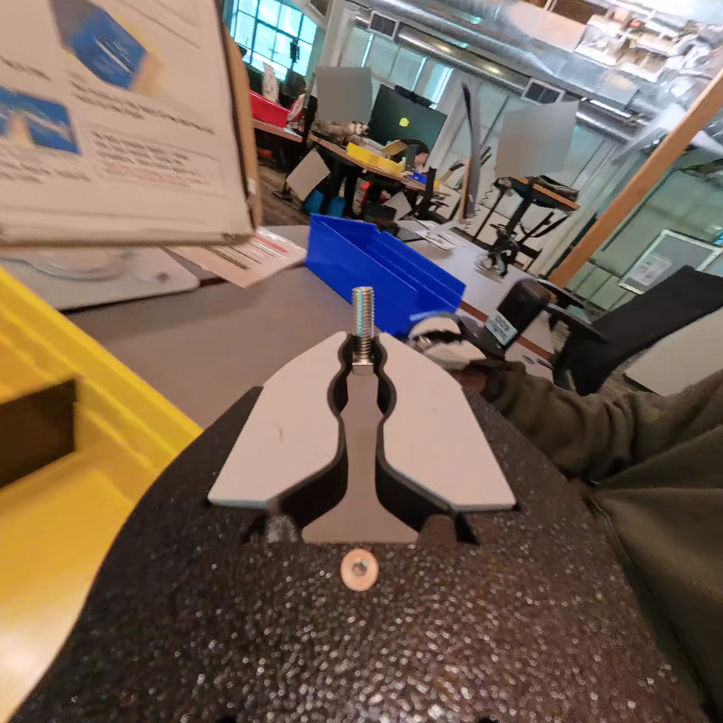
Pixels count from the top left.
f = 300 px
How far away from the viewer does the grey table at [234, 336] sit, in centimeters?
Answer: Approximately 39.0 centimeters.
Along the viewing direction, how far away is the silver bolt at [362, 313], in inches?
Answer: Approximately 5.0 inches.
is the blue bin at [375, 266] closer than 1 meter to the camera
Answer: Yep.
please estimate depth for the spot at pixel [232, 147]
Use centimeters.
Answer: Approximately 36.0 centimeters.
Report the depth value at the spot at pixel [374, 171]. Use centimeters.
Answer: Approximately 307.4 centimeters.
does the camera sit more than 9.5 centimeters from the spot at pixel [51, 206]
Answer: Yep.
